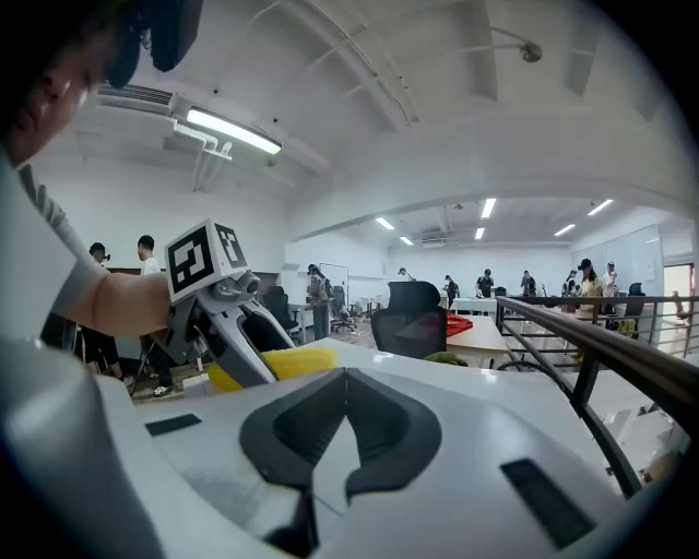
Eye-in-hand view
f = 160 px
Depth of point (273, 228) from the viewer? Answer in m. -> Close to 3.15 m.
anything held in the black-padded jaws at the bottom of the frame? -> No, they look empty.
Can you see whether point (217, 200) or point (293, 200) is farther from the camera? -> I'd go with point (293, 200).
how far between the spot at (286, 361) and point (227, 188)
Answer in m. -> About 3.60 m, straight-line.
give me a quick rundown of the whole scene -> A fisheye view of a large white-walled room with strip lights, tables, office chairs and a railing on the right. On the left, a person's arm is next to a second gripper with black-and-white markers, by a soft-looking yellow item at a white table. Several people are standing around in the background.
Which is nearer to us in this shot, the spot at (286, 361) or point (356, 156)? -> That would be the spot at (286, 361).
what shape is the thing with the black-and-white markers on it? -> It's a cube.
